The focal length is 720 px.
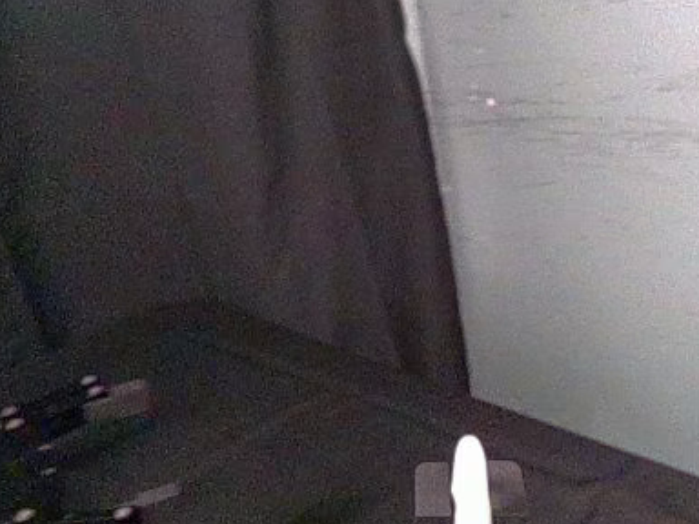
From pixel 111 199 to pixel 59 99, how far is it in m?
0.122

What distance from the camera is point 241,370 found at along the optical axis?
698 mm

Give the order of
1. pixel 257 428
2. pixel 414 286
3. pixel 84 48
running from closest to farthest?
pixel 257 428 → pixel 84 48 → pixel 414 286

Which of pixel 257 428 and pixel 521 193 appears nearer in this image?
pixel 257 428

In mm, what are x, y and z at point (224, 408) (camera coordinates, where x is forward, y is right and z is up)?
(636, -105, -125)

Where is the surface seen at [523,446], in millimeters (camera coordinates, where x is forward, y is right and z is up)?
(496, 121, -128)

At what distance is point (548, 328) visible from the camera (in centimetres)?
88.9

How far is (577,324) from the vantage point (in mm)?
853

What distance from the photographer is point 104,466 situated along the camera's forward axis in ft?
1.941

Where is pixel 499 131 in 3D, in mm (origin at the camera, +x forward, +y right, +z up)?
(834, 179, 155)

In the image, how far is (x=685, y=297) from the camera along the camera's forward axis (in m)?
0.730

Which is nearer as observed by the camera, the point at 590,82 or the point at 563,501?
the point at 563,501

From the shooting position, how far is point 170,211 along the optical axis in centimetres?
86.3

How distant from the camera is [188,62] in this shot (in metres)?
0.814

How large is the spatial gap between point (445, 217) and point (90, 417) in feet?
1.913

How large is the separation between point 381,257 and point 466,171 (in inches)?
6.22

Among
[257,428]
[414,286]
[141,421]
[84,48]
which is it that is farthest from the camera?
[414,286]

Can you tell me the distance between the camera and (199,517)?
501 millimetres

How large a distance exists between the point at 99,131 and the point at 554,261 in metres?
0.537

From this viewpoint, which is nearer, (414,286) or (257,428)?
(257,428)

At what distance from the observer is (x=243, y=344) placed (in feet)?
2.467

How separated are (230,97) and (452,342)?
432 mm

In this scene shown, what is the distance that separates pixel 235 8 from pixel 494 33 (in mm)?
295
